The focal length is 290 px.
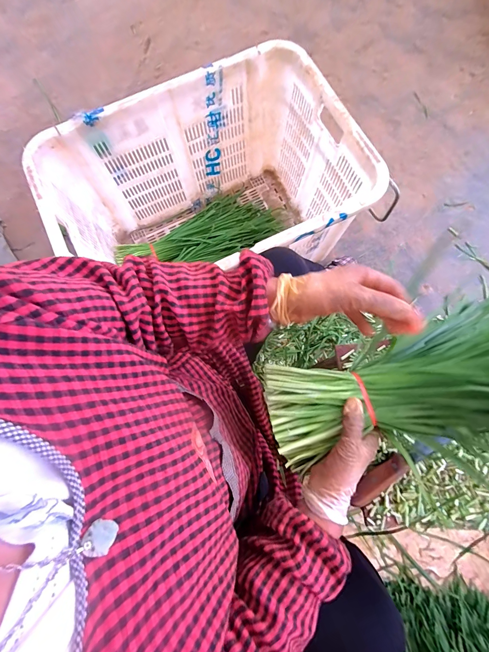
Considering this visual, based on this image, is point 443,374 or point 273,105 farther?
point 273,105

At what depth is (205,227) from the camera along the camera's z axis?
851 mm

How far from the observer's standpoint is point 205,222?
85.9 centimetres

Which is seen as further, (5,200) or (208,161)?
(5,200)

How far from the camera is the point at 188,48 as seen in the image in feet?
3.598

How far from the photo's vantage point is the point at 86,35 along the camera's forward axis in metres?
1.025

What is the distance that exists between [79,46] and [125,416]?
4.565 feet

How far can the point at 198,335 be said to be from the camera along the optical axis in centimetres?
34.3

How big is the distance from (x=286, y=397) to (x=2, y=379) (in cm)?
28.6

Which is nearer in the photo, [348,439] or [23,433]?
[23,433]

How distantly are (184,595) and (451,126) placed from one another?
4.509 ft

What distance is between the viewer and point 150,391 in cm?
27.6

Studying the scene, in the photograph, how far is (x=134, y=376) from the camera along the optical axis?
10.45 inches

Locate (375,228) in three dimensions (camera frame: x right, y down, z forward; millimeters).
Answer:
(419, -311, 924)

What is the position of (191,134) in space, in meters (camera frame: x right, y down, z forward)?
(-0.138, -0.502, 0.760)

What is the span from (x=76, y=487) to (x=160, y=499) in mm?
73

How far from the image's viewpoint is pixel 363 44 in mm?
1061

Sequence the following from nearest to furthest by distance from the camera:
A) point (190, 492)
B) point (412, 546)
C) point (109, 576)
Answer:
point (109, 576), point (190, 492), point (412, 546)

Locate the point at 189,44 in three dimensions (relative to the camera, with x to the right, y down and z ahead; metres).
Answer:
(-0.210, -1.067, 1.096)

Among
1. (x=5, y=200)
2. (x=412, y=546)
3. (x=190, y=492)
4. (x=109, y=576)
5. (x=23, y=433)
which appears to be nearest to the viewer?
(x=23, y=433)

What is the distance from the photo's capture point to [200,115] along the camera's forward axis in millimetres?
726

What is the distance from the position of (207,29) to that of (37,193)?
105.3 cm

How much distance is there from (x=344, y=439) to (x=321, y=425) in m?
0.032
